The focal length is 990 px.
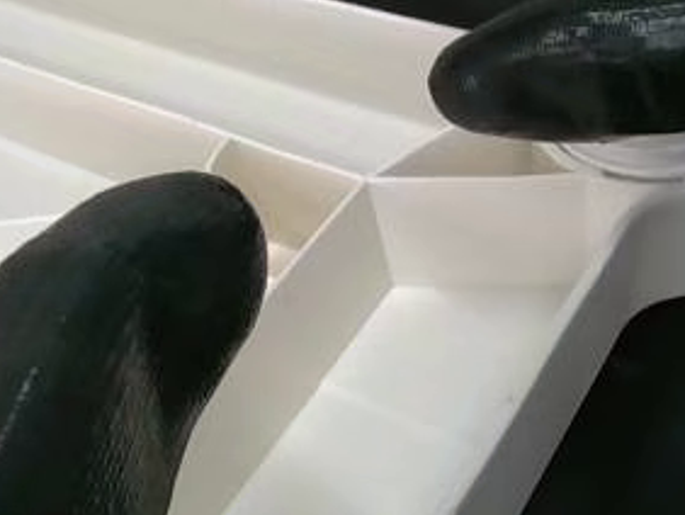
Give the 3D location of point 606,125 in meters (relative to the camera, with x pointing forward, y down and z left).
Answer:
(0.138, -0.019, -0.038)

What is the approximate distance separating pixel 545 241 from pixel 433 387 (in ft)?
0.113

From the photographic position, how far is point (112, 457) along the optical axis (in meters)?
0.070

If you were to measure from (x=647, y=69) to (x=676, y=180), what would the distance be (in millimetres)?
44

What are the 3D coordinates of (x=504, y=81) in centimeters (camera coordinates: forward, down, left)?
(14.0, -2.5, -2.3)

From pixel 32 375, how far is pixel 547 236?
0.437 feet

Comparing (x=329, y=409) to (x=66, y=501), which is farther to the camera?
(x=329, y=409)

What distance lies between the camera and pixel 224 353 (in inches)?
3.69

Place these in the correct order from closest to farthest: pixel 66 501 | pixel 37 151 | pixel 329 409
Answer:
pixel 66 501, pixel 329 409, pixel 37 151

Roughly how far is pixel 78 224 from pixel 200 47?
0.589ft

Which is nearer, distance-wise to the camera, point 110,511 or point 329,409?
point 110,511

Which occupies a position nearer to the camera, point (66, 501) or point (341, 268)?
point (66, 501)

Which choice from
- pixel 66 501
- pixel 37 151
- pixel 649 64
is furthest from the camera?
pixel 37 151

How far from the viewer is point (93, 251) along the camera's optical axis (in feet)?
0.255

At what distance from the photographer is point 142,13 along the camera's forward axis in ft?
0.845

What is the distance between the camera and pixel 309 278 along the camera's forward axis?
0.608 feet

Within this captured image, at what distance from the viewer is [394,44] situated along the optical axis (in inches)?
8.37

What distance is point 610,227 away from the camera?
0.568 feet

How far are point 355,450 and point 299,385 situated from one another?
0.055ft

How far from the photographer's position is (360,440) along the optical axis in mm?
183

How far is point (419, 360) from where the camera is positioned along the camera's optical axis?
0.628 ft

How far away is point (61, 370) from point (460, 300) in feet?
0.455

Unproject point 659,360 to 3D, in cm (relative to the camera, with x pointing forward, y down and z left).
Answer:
(19.5, 2.1, -6.3)
